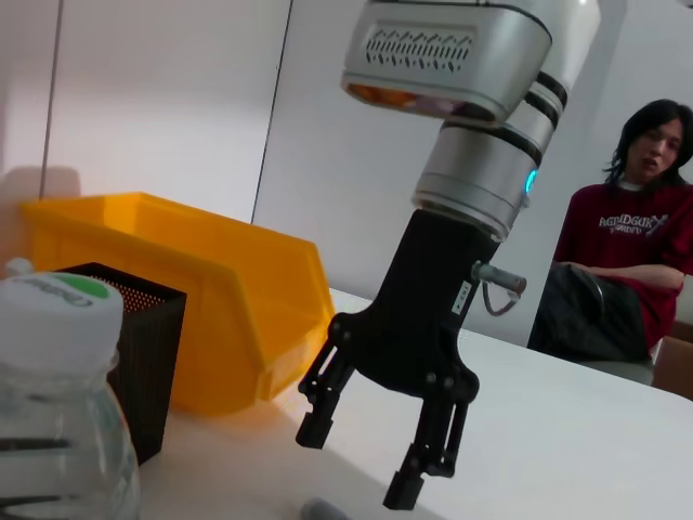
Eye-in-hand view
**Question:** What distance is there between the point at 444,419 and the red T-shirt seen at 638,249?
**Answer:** Approximately 214.4 centimetres.

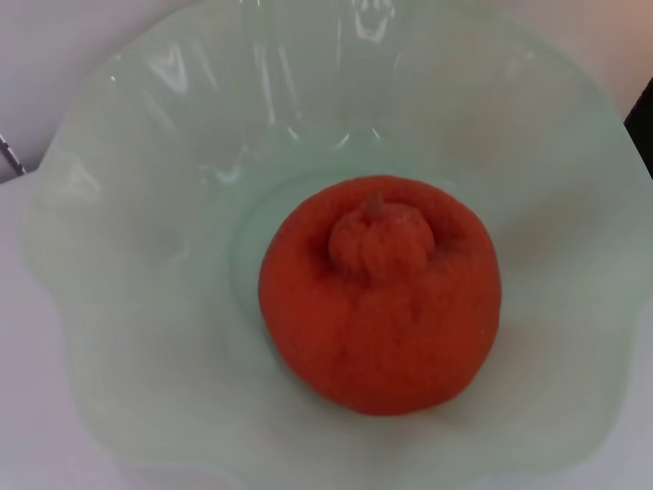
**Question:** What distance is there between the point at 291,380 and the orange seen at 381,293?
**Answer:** Approximately 6.2 centimetres.

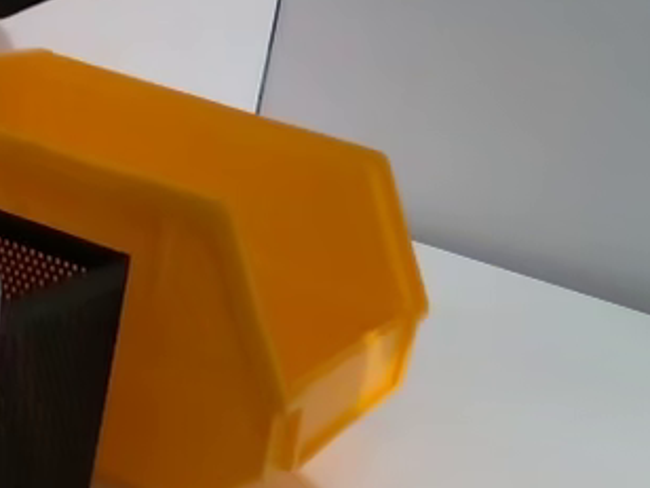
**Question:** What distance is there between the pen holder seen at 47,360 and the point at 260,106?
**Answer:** Approximately 55.9 centimetres.

